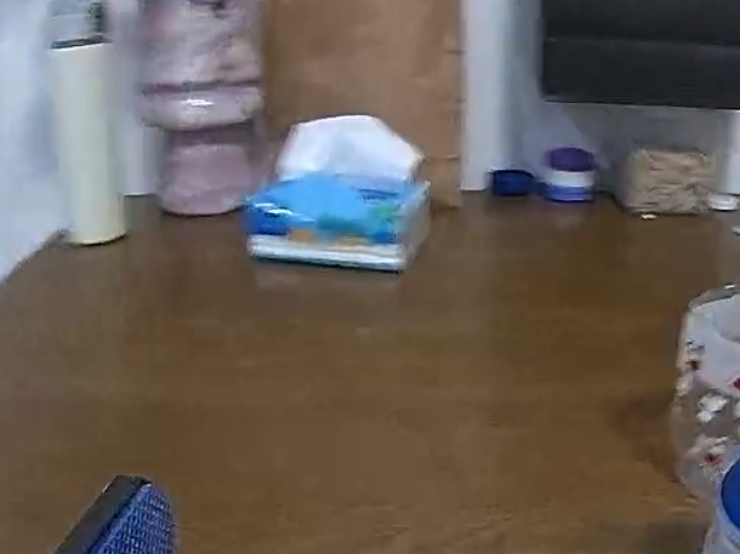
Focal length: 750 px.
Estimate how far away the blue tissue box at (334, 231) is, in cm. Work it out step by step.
True size ≈ 7.1 cm
Edges: (332, 265), (339, 178)
Apparent size = √((339 - 332)² + (265 - 178)²) = 87 px
Depth = focal length · true size / apparent size = 750 · 7.1 / 87 = 61.2 cm
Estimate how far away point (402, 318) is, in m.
0.53
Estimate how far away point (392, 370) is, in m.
0.46
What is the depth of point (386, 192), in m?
0.60
